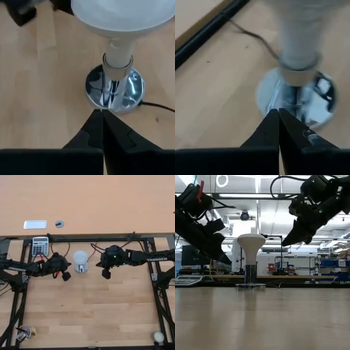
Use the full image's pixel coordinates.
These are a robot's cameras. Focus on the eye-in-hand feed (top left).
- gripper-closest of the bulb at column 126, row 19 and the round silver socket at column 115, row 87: The bulb
